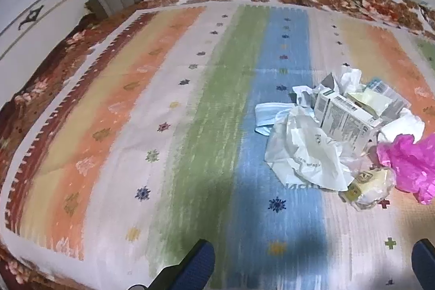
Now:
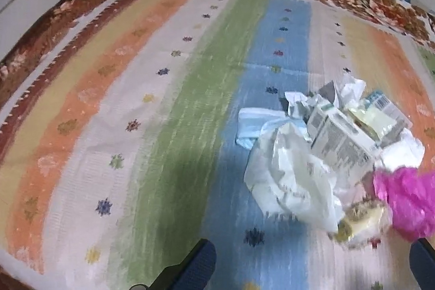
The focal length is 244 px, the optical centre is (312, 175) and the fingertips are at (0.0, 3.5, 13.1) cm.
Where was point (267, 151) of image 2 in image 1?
[282, 133]
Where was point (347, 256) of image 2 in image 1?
[359, 215]
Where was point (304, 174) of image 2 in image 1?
[314, 145]
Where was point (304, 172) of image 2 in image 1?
[314, 143]
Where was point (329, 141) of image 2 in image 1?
[334, 121]
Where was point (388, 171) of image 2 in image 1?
[389, 142]
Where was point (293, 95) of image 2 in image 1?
[299, 88]
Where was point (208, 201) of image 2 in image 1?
[235, 180]
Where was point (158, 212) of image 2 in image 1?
[192, 192]
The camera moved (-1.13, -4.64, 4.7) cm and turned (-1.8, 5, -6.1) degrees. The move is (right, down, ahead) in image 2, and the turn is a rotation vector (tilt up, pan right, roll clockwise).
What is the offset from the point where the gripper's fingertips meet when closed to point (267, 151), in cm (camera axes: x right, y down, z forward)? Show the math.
Match in image 1: (282, 133)
Lens distortion: small
Corrected for the turn = (282, 133) rotated by (1.8, -5, 6.1) degrees = (265, 120)
Parallax in y = 120 - 151 = -31 px
Pixels from centre = 120 - 175 = -55 px
Depth = (focal length * move down - pixels from centre * move ahead) / parallax = (244 * (-4.64) - (-55) * 4.7) / (-31) = (-1132.16 - (-258.5)) / (-31) = -873.66 / (-31) = 28.2 cm
Right of the camera = (x - centre x) * depth / focal length = (267 - 312) * 28.2 / 244 = -5.2 cm
Down from the camera = (y - centre y) * depth / focal length = (151 - 175) * 28.2 / 244 = -2.8 cm
Offset = (right, down, depth) - fingertips = (-5.2, -2.8, 28.2) - (0.0, 3.5, 13.1) = (-5.2, -6.3, 15.1) cm
Between the fingers? no
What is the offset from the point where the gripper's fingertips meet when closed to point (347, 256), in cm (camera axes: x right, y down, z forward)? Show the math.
Match in image 1: (359, 215)
Lens distortion: small
Corrected for the turn = (359, 215) rotated by (1.8, -5, 6.1) degrees = (333, 210)
Parallax in y = 210 - 256 = -46 px
Pixels from centre = 210 - 175 = 35 px
Depth = (focal length * move down - pixels from centre * move ahead) / parallax = (244 * (-4.64) - 35 * 4.7) / (-46) = (-1132.16 - 164.5) / (-46) = -1296.66 / (-46) = 28.2 cm
Right of the camera: about 4.1 cm
Down from the camera: about 9.8 cm
Offset = (right, down, depth) - fingertips = (4.1, 9.8, 28.2) - (0.0, 3.5, 13.1) = (4.1, 6.3, 15.1) cm
Between the fingers? no
